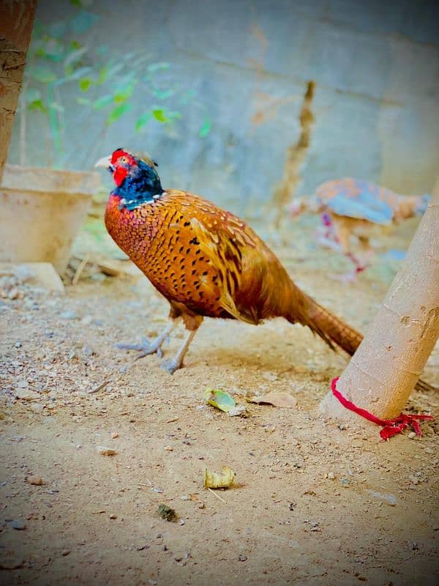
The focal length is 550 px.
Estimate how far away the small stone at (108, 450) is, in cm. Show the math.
Edges: (97, 450), (116, 453)
Actual span ≈ 6.8 cm
Apparent span = √((116 − 97)² + (453 − 450)²) = 19 px
Depth = focal length × actual span ÷ apparent span = 550 × 6.8 ÷ 19 = 196.8 cm
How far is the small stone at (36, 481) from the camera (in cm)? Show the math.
Edges: (27, 480), (44, 482)
Actual span ≈ 5.5 cm
Apparent span = √((44 − 27)² + (482 − 480)²) = 17 px
Depth = focal length × actual span ÷ apparent span = 550 × 5.5 ÷ 17 = 177.9 cm
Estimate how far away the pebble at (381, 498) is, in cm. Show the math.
Edges: (367, 490), (397, 503)
Actual span ≈ 11.8 cm
Apparent span = √((397 − 367)² + (503 − 490)²) = 33 px
Depth = focal length × actual span ÷ apparent span = 550 × 11.8 ÷ 33 = 196.7 cm
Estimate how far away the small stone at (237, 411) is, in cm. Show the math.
Edges: (226, 413), (247, 413)
Actual span ≈ 9.3 cm
Apparent span = 247 − 226 = 21 px
Depth = focal length × actual span ÷ apparent span = 550 × 9.3 ÷ 21 = 243.6 cm
